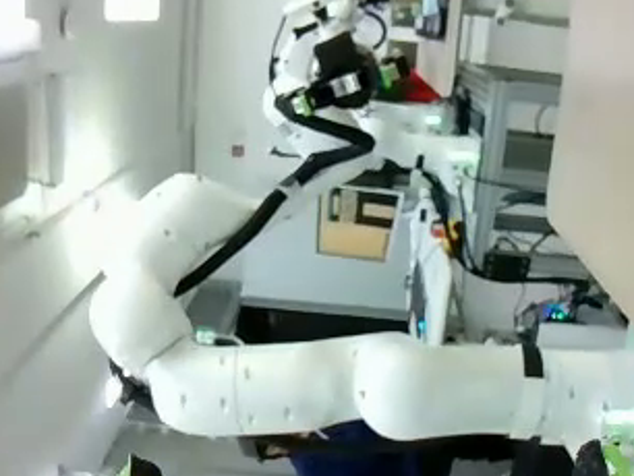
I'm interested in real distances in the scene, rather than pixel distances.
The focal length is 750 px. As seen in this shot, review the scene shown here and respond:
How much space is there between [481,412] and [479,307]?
5.639 ft

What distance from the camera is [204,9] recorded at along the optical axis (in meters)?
5.440

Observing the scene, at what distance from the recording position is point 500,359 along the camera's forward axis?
0.872m

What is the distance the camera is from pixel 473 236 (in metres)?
2.360

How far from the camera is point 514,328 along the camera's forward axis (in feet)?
8.314

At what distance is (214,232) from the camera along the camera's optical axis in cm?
92.3

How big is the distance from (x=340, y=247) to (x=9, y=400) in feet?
5.427

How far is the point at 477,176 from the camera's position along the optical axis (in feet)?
7.471

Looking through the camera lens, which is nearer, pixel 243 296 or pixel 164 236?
pixel 164 236

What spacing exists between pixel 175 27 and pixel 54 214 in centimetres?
211.8

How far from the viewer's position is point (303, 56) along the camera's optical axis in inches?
37.05

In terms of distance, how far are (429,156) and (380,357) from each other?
1577 millimetres

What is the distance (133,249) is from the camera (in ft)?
2.894

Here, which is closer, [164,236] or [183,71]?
[164,236]

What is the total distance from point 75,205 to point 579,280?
2577 mm

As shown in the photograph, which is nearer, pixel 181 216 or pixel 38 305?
pixel 181 216

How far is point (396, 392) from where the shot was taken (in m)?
0.841

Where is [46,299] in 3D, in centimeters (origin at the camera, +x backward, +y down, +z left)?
(-352.0, 29.6, 131.6)

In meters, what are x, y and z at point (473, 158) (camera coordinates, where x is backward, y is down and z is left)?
(-2.313, -0.248, -0.486)

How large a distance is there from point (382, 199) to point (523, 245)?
949 mm

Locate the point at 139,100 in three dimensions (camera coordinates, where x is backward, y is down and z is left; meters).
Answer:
(-4.598, -0.859, 1.109)

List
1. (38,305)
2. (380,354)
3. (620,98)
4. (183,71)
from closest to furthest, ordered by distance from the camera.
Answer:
(620,98) < (380,354) < (38,305) < (183,71)

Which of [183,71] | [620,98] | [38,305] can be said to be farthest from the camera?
[183,71]
